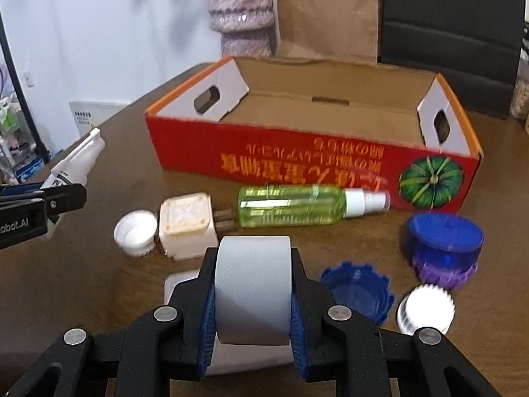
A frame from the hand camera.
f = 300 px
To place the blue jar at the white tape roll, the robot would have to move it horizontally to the left in the image.
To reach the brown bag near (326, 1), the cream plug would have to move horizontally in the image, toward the right.
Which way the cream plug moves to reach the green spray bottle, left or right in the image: right.
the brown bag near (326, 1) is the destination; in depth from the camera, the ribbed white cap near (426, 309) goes farther
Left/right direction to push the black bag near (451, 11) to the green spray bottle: left.
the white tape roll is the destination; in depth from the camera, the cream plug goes closer
